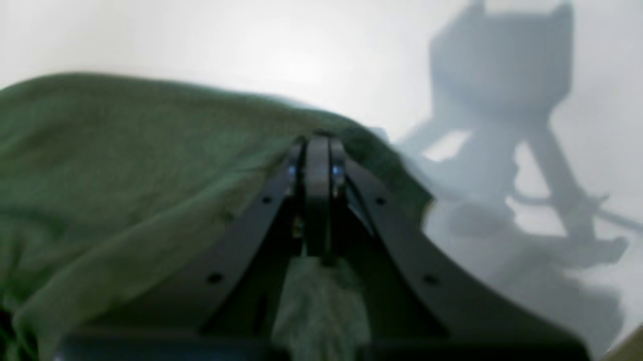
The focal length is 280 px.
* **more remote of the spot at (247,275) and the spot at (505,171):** spot at (505,171)
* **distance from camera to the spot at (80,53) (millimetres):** 127
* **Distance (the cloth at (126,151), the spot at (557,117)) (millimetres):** 188
